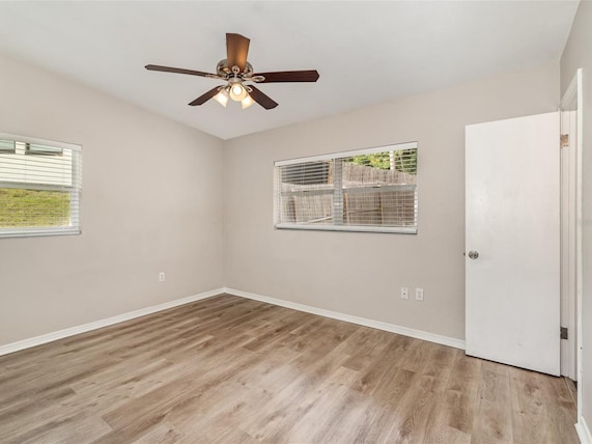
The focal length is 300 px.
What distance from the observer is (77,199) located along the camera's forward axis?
3175 mm

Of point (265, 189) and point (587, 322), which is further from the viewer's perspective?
point (265, 189)

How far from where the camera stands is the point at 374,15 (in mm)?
2060

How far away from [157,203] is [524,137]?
13.2ft

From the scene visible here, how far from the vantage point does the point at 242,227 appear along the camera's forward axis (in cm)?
464

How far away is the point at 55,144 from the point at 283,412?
11.0 feet

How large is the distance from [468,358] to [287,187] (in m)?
2.83

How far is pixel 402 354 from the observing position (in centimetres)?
278

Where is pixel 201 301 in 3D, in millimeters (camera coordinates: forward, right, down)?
(4342, -1409, 1178)

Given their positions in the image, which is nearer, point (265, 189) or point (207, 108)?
point (207, 108)

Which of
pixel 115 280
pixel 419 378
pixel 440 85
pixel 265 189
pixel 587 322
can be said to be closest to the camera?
pixel 587 322

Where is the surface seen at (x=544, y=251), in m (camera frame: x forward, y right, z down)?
(2.46, 1.97, 0.23)

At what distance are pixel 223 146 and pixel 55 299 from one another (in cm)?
304

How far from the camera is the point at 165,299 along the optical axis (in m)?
4.01

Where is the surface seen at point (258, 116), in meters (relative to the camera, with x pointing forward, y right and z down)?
(3.84, -0.49, -1.37)

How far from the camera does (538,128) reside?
246cm

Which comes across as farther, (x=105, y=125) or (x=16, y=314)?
(x=105, y=125)

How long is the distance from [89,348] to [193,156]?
2.75 metres

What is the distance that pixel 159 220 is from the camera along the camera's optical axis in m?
3.95

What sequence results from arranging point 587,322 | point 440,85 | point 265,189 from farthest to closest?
point 265,189, point 440,85, point 587,322

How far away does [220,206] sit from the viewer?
4.82 metres

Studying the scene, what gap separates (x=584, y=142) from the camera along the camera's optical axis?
6.06 feet

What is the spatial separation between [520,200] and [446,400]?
1685 millimetres
